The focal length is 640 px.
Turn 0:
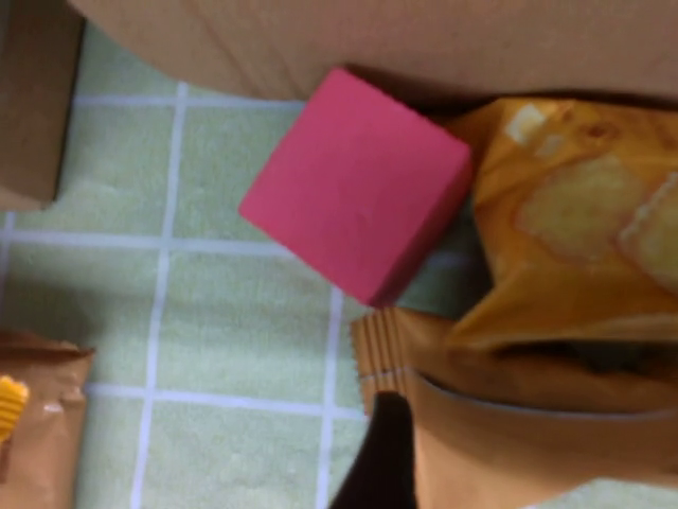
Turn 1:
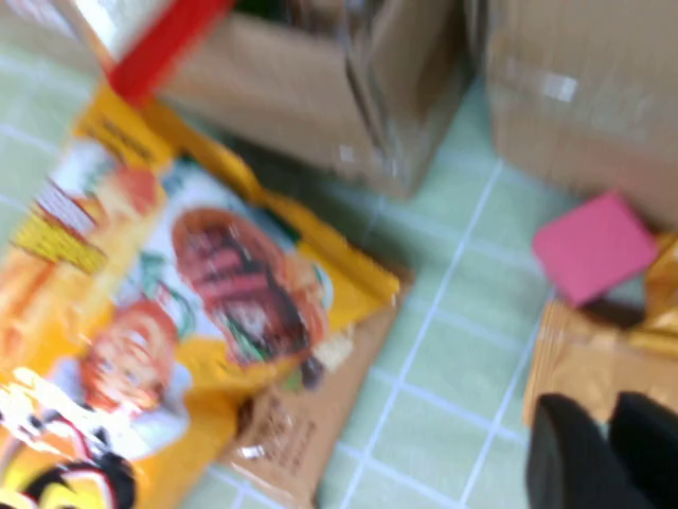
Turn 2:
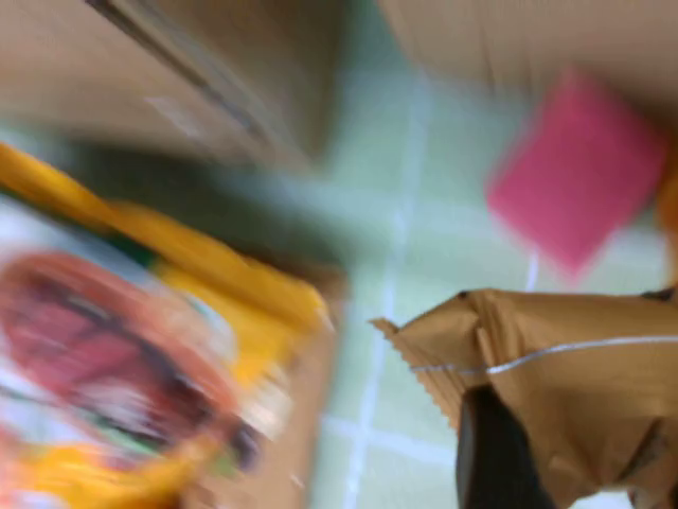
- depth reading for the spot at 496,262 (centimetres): 24.8
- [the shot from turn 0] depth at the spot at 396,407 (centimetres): 10.8
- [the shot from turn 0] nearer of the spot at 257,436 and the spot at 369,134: spot at 369,134
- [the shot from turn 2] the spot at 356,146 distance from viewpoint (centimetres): 26.6
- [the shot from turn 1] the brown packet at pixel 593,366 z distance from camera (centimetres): 28.0
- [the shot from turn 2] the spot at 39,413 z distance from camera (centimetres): 20.4
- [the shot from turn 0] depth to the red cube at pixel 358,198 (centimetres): 14.1
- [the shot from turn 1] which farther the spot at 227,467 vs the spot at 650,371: spot at 227,467
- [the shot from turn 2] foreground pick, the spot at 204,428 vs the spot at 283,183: spot at 204,428
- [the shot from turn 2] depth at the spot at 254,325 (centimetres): 22.3
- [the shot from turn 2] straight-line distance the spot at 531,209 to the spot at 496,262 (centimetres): 4.2
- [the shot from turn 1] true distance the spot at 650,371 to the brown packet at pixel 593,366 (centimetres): 2.2
